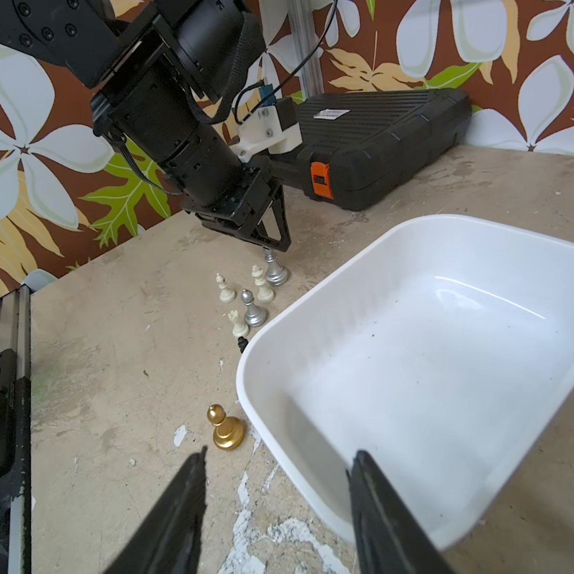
Tell me if the white storage box seen at 426,361 is on the left or right side of the fingertips as seen in the image.
right
Which direction, right or left, gets the gold pawn over to the white storage box seen at 426,361?
right
